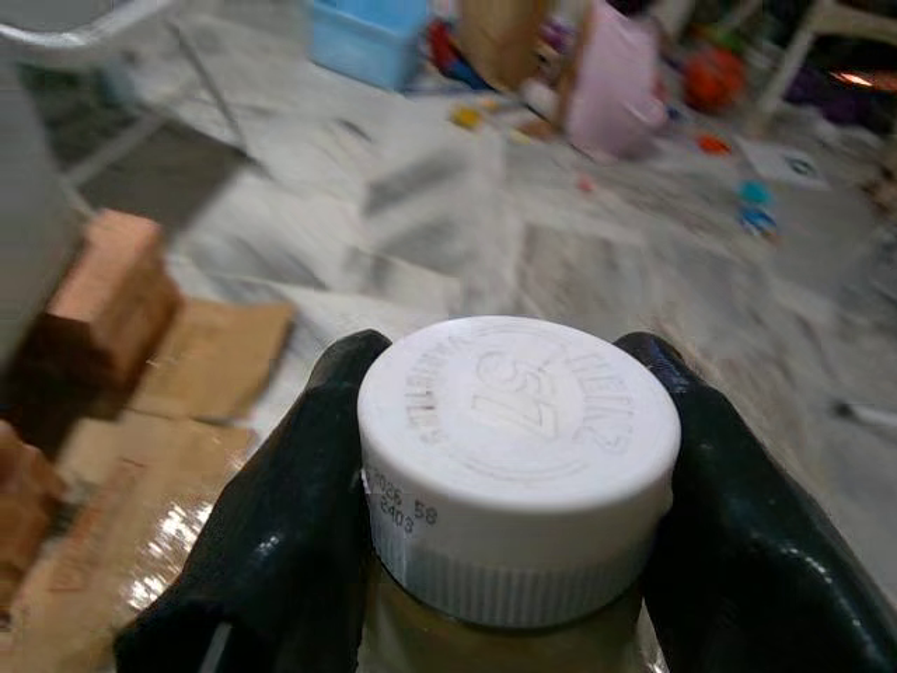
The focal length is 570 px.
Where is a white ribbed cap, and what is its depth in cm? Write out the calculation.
Location: (520, 461)
Opposite edges: (363, 472), (672, 472)
Span in the image = 672 - 363 = 309 px
Actual span ≈ 3.3 cm
Depth = focal length × actual span / span in the image = 570 × 3.3 / 309 = 6.1 cm
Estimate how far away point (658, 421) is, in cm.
6.3
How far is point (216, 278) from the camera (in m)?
1.018
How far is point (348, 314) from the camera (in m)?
1.025
